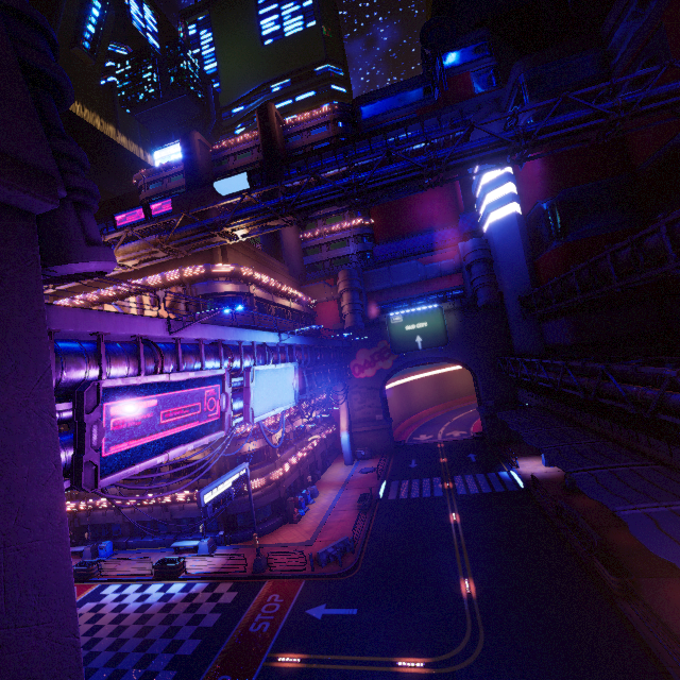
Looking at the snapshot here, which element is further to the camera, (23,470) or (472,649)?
(472,649)

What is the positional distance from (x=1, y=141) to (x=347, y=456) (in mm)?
41585

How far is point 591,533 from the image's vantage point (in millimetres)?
19625

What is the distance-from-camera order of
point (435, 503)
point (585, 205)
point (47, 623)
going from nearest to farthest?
1. point (47, 623)
2. point (435, 503)
3. point (585, 205)

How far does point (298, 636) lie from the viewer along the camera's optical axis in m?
17.0

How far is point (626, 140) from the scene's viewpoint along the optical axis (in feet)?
106

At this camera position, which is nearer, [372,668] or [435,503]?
[372,668]

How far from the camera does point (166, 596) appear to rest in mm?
22312

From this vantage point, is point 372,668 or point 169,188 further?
point 169,188

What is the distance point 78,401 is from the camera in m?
9.30

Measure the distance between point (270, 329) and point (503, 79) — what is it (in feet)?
241

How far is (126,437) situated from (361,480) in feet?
101

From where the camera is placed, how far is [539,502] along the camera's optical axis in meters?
26.1

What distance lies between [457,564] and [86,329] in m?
22.7

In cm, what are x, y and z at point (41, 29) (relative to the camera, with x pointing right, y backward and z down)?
(-846, -966, -883)

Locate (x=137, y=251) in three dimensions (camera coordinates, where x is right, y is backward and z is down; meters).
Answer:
(-16.11, -27.06, -7.06)

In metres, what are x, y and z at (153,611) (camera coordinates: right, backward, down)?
(-11.52, -21.00, 16.77)

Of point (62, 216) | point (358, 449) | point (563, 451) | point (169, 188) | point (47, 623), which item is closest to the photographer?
point (47, 623)

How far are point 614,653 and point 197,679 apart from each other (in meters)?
17.8

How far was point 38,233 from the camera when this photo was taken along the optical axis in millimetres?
9367

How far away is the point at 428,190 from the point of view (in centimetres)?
5644

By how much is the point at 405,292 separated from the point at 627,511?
125ft

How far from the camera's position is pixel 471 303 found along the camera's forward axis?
4403 centimetres
